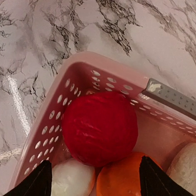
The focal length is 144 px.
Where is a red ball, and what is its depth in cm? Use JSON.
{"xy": [100, 128], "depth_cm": 10.8}
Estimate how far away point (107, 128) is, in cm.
10.8
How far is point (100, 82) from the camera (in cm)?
13.5
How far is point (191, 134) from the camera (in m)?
0.16
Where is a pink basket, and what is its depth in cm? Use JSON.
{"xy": [56, 117], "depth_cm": 13.3}
